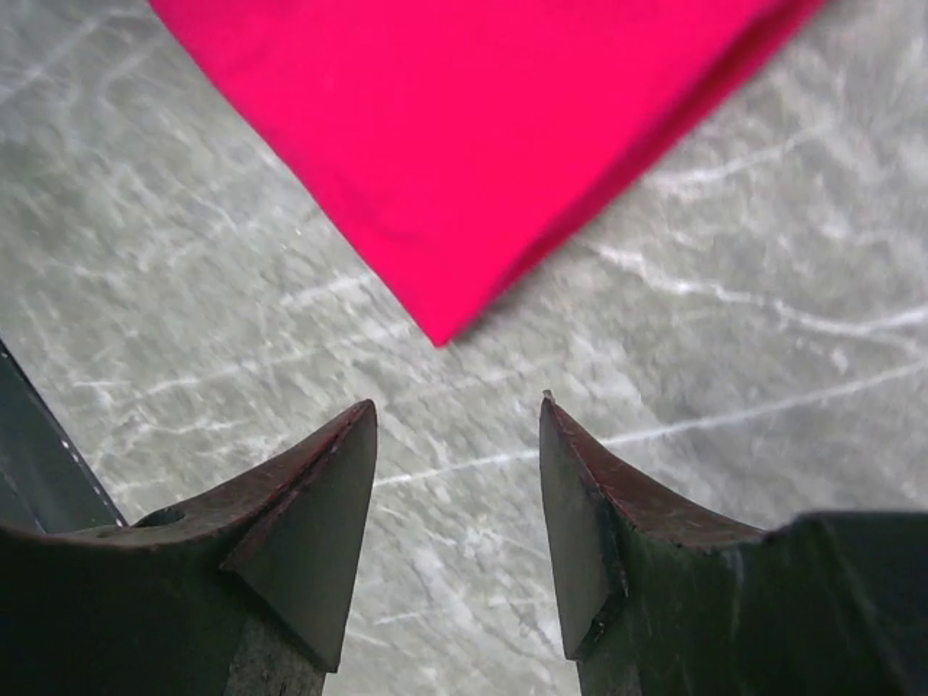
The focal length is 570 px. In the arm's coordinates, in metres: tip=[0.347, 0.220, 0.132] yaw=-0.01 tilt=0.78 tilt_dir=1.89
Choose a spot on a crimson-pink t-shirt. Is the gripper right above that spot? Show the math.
Crimson-pink t-shirt: pixel (479, 131)
Going straight down, the gripper lands at: (547, 348)
Gap right in the picture ≈ -0.027 m
Gap up in the picture ≈ 0.094 m
Picture right, in the arm's axes = (cos(yaw), sin(yaw)) = (cos(-0.01), sin(-0.01)) = (1.000, -0.010)
Picture up, in the arm's axes = (-sin(yaw), cos(yaw)) = (0.010, 1.000)
Move = gap right × picture right + gap up × picture up = -0.027 × (1.000, -0.010) + 0.094 × (0.010, 1.000) = (-0.026, 0.094) m
New position = tip + move = (0.347, 0.220) + (-0.026, 0.094) = (0.321, 0.314) m
Length of the move = √((-0.026)² + 0.094²) = 0.098 m
Lined up (within 0.02 m)? 0.098 ≥ 0.02, so no
